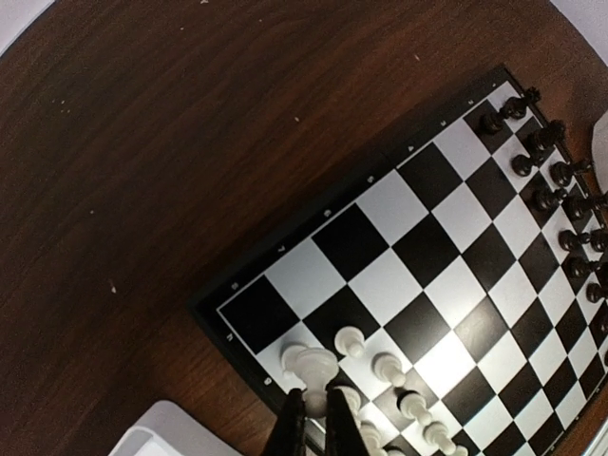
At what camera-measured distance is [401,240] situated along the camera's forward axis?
0.572 feet

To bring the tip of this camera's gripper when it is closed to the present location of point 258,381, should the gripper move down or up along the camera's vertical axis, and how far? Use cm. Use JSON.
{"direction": "down", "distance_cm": 2.6}

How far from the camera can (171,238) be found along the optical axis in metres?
0.180

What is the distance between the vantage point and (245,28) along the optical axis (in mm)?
197

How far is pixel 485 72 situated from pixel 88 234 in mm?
318

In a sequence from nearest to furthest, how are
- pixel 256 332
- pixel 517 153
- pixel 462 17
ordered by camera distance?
pixel 256 332 < pixel 517 153 < pixel 462 17

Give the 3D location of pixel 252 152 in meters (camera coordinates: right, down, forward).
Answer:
(-0.037, -0.052, 0.189)

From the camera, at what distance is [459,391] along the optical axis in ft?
0.552

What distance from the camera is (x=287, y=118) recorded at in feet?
0.632

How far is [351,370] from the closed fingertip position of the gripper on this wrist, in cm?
7.8

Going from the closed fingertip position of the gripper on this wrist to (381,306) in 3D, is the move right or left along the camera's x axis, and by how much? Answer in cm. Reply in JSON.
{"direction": "right", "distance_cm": 3.7}

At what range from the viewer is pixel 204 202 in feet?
0.603

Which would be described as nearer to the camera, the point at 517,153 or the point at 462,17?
the point at 517,153

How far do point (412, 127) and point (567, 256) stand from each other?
14.9cm

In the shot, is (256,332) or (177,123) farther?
(177,123)

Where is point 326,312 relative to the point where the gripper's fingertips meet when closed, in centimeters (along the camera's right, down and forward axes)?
(0.6, -1.3, 7.4)

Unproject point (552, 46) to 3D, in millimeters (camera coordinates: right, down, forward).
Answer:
(245, -195, 223)

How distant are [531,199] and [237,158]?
0.198 meters

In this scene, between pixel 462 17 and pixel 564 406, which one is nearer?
pixel 564 406

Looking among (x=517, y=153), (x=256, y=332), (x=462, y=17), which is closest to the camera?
(x=256, y=332)

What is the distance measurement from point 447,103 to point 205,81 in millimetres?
163

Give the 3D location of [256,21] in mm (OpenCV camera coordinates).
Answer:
(-42, -160, 198)

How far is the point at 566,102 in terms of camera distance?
0.216 meters

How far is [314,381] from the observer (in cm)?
9.4

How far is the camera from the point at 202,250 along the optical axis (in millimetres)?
181

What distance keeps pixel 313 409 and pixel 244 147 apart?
15.4 cm

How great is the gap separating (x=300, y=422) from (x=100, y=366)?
17.2 cm
